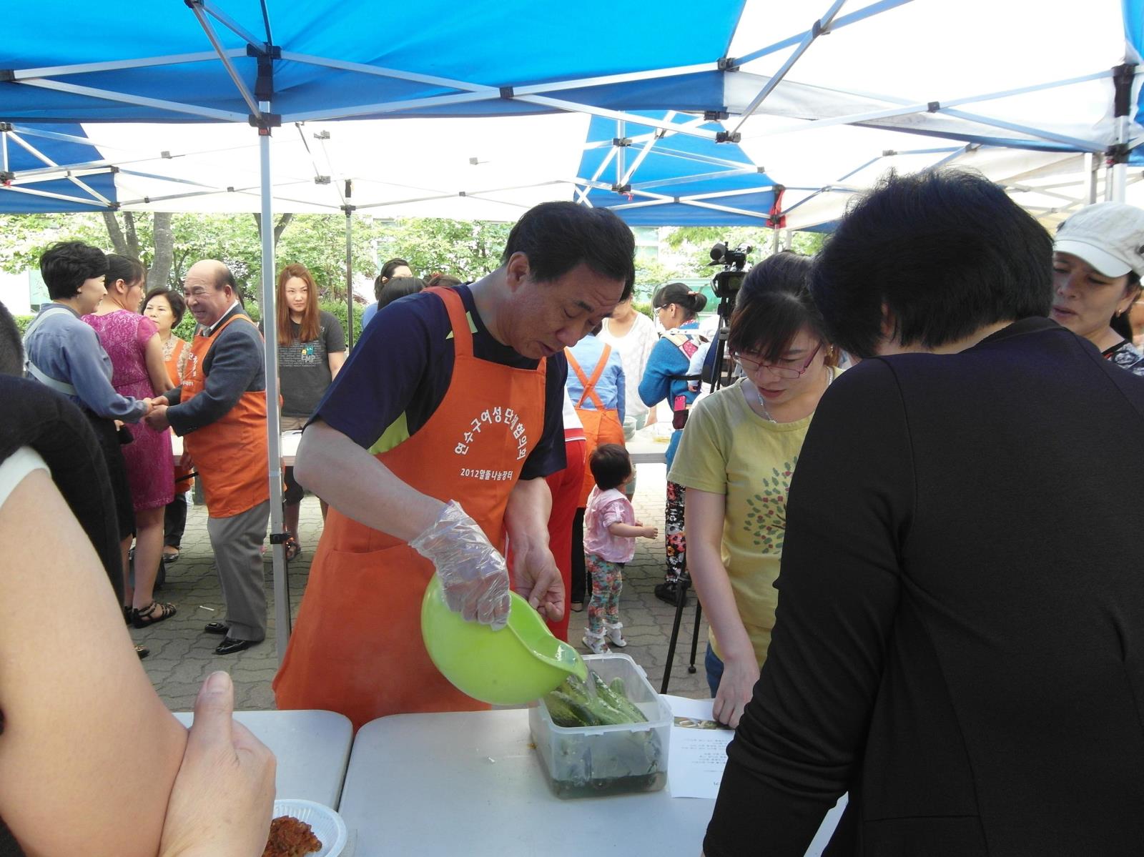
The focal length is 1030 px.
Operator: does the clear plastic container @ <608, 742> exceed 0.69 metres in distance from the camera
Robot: Yes.
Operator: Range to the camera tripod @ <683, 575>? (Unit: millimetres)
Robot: 3621 millimetres.
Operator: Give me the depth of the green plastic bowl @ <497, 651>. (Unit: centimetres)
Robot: 162.3 centimetres.
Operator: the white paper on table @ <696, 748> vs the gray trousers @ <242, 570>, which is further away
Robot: The gray trousers.
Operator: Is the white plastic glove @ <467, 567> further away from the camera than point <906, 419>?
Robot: Yes.
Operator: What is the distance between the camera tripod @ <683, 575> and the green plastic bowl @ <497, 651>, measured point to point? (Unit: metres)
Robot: 2.069 metres.
